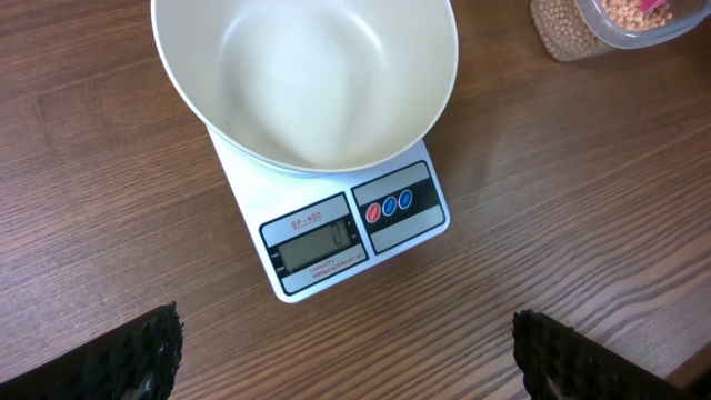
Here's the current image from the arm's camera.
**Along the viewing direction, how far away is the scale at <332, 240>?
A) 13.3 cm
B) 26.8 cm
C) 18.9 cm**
B)

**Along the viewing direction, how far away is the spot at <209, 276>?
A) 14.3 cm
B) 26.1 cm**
B)

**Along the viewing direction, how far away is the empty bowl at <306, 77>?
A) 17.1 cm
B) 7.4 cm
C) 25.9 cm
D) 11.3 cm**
C)

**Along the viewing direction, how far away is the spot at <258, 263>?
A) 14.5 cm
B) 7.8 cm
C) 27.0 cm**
C)

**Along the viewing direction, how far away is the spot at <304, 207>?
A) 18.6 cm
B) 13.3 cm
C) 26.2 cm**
C)

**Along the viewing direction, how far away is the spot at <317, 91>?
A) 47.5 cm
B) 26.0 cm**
B)

